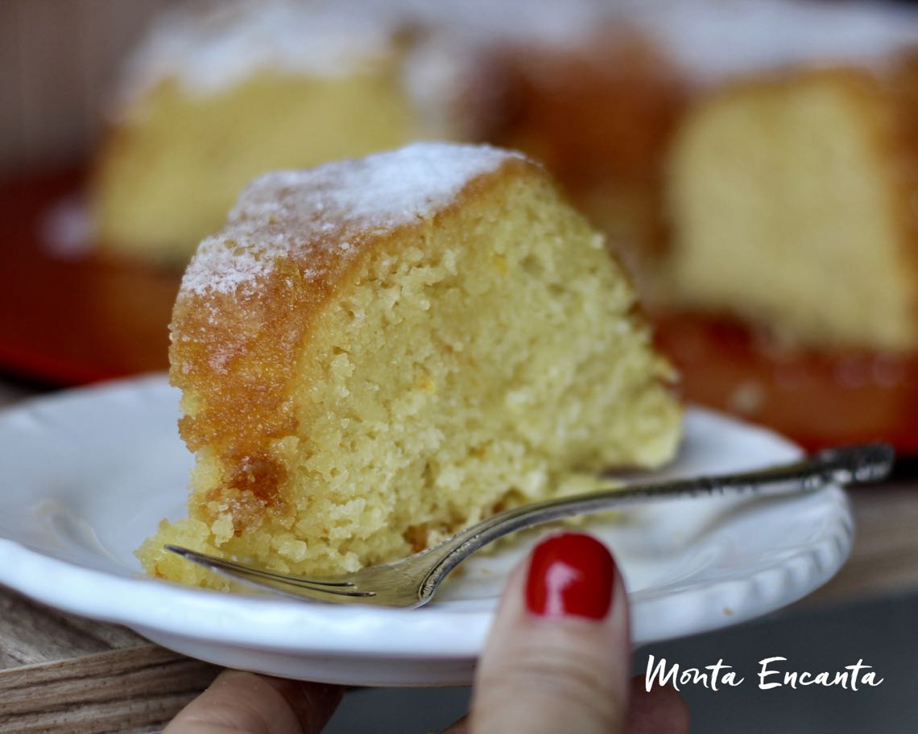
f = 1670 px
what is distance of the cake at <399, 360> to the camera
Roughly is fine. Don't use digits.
Three hundred two millimetres.

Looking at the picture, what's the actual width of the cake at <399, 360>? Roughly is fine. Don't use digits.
Eighty-six millimetres.

